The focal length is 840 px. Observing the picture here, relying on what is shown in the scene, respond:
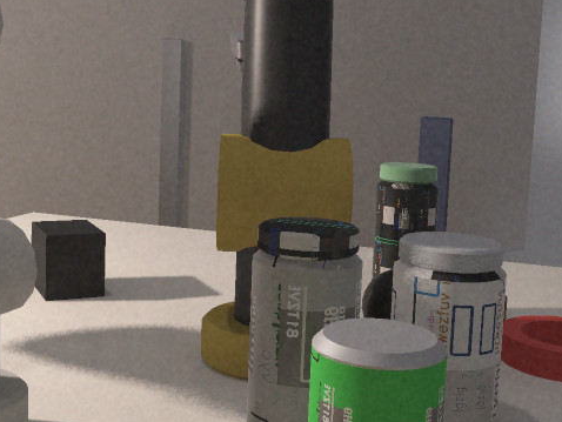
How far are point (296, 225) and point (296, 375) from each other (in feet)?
0.28

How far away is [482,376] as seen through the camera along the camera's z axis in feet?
1.85

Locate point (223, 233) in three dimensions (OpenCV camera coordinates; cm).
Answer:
(-4.4, 1.7, 65.1)

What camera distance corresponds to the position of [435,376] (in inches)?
12.55

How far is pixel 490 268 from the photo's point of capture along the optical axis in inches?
21.97

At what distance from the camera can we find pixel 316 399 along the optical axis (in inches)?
12.90

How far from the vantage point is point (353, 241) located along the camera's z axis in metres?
0.48

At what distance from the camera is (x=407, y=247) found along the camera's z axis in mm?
570

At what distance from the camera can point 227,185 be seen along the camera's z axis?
25.12 inches

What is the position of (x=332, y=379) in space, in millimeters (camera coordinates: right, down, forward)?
(19, 63, 319)

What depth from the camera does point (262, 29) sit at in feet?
2.17

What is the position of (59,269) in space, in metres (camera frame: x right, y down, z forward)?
(-0.221, 0.058, 0.849)

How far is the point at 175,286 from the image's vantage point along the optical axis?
0.93m
